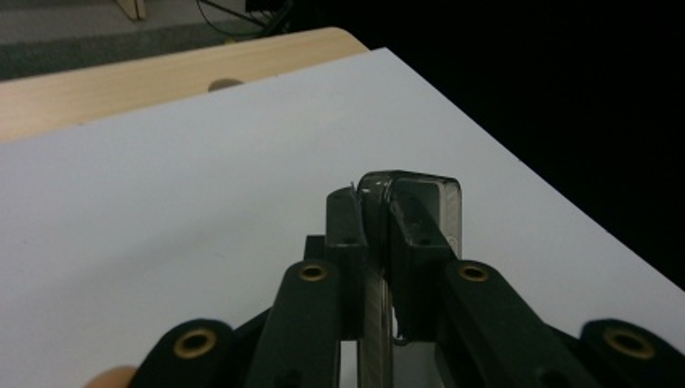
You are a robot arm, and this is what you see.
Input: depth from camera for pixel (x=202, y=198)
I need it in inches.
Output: 11.2 inches.
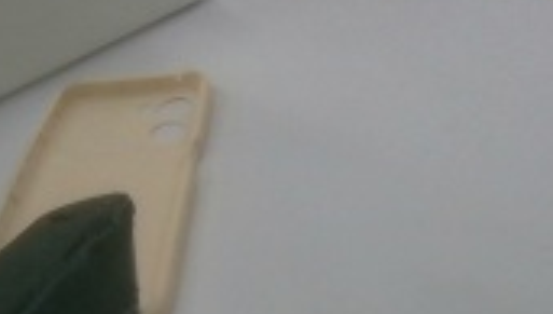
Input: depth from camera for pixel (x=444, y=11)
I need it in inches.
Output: 16.5 inches.
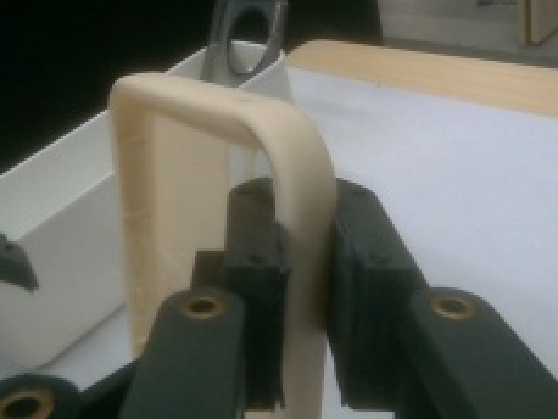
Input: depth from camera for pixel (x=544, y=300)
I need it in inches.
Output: 11.2 inches.
